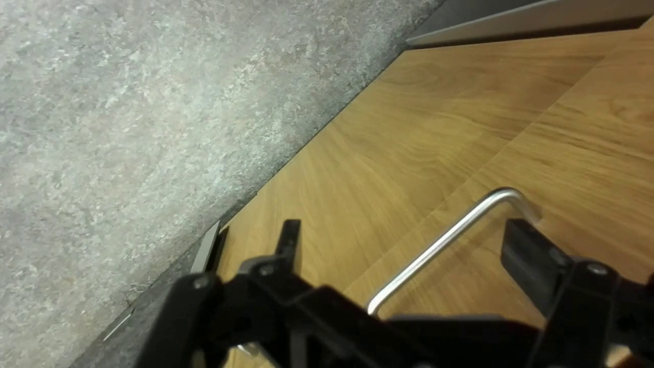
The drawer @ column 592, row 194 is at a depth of 8 inches.
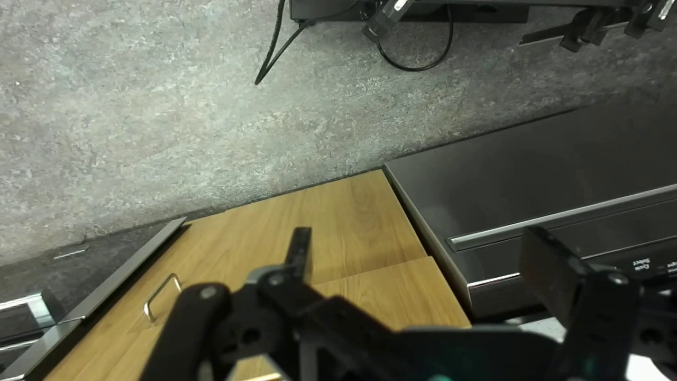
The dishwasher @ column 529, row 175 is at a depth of 25 inches.
